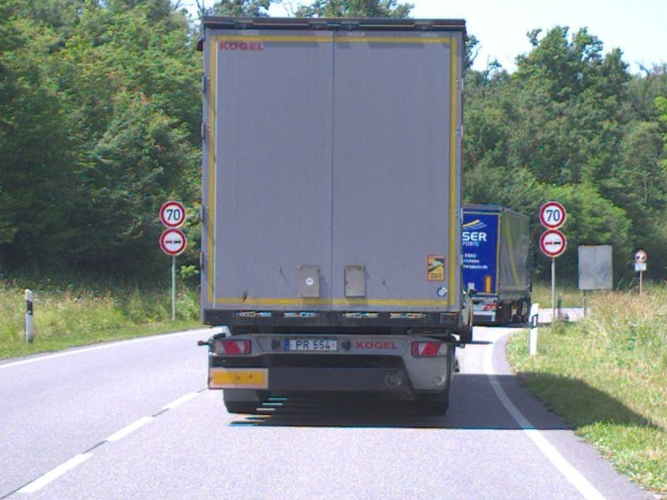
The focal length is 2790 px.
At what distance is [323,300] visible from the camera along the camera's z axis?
86.9 feet

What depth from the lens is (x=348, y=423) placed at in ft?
89.9

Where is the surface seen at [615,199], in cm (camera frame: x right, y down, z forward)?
(779, -138, 7716)

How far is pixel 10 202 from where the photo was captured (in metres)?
80.2

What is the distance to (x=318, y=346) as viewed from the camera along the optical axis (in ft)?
87.2

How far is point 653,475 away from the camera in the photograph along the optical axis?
20350mm

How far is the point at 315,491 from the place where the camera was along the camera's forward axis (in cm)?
1921

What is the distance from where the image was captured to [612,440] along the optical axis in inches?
993

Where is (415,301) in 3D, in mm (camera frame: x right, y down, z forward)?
(779, 487, 26455)

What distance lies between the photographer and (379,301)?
2647 centimetres

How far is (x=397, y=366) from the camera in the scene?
91.0ft
